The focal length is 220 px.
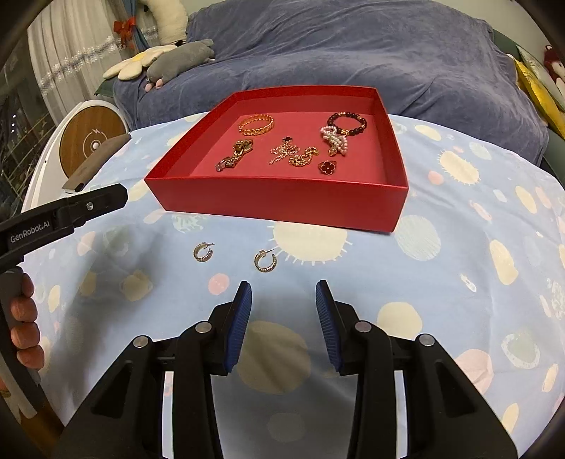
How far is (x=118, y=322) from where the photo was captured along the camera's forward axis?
14.5 centimetres

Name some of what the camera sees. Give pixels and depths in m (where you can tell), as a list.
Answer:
- red tray (275, 201): 0.169 m
- red clover ring (327, 167)

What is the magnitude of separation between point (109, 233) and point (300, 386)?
27.8 centimetres

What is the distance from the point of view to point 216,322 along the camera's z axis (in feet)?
0.275

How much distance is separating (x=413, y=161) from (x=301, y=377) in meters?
0.252

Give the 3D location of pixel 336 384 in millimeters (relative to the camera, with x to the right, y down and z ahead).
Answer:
(33, 96, 106)

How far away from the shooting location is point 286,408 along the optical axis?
10.0 centimetres

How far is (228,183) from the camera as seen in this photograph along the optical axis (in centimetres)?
16.5

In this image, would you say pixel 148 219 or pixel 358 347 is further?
pixel 148 219

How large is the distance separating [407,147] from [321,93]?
6.16 inches

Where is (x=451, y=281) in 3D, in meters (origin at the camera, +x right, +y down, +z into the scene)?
(0.134, 0.042, 0.131)

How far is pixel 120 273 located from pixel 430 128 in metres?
0.476

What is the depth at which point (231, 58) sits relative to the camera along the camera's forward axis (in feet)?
2.869

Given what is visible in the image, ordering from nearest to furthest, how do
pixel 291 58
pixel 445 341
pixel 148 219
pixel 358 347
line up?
pixel 358 347 → pixel 445 341 → pixel 148 219 → pixel 291 58

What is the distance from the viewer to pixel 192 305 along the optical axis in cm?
15.2

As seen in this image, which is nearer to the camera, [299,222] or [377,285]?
[377,285]

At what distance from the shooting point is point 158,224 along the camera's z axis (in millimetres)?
211

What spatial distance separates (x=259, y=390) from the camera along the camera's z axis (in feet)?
0.360
